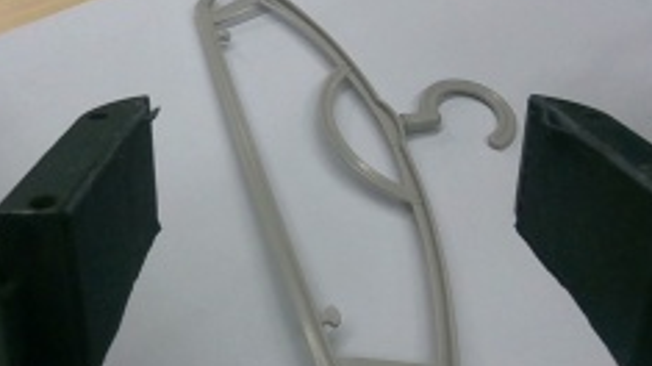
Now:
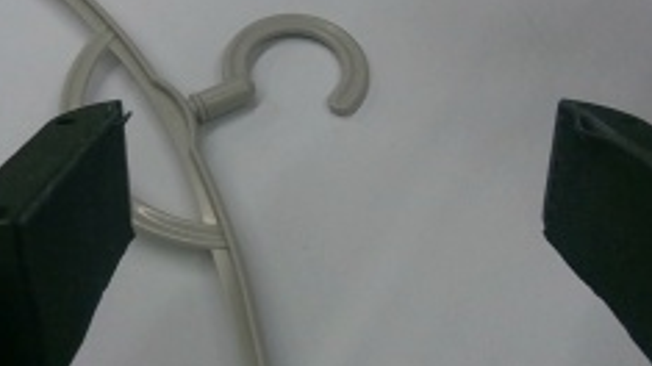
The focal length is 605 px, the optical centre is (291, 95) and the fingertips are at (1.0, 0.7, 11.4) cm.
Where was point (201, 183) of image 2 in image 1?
[406, 165]
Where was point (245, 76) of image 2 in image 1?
[435, 111]
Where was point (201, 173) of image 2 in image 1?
[406, 159]
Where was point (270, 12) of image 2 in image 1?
[454, 76]
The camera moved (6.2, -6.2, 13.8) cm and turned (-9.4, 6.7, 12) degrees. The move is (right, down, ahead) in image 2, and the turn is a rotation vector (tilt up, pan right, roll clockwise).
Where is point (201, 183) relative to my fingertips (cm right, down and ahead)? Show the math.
In image 1: (406, 165)
Lens distortion: small
With the camera's turn undone = (406, 165) rotated by (9.4, -6.7, -12) degrees = (336, 48)
Shift in x = 336 - 201 = 135 px
Pixels from centre = 336 - 291 = 45 px
Depth = (focal length · move right - pixels from centre · move ahead) / shift = (605 · 6.2 - 45 · 13.8) / 135 = (3751 - 621) / 135 = 3130 / 135 = 23.2 cm
Right of the camera = (x - centre x) · depth / focal length = (201 - 291) · 23.2 / 605 = -3.5 cm
Down from the camera = (y - centre y) · depth / focal length = (183 - 95) · 23.2 / 605 = 3.4 cm
From the fingertips = (right, down, depth) - fingertips = (-3.5, 3.4, 23.2) - (1.0, 0.7, 11.4) = (-4.5, 2.7, 11.8) cm
Between the fingers? no
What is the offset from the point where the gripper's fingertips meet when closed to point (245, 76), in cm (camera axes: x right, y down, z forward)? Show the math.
In image 1: (435, 111)
Lens distortion: small
With the camera's turn undone = (435, 111) rotated by (9.4, -6.7, -12) degrees = (353, -10)
Shift in x = 353 - 245 = 108 px
Pixels from centre = 353 - 291 = 62 px
Depth = (focal length · move right - pixels from centre · move ahead) / shift = (605 · 6.2 - 62 · 13.8) / 108 = (3751 - 855.6) / 108 = 2895.4 / 108 = 26.8 cm
Right of the camera = (x - centre x) · depth / focal length = (245 - 291) · 26.8 / 605 = -2.0 cm
Down from the camera = (y - centre y) · depth / focal length = (76 - 95) · 26.8 / 605 = -0.8 cm
From the fingertips = (right, down, depth) - fingertips = (-2.0, -0.8, 26.8) - (1.0, 0.7, 11.4) = (-3.0, -1.5, 15.4) cm
Between the fingers? no
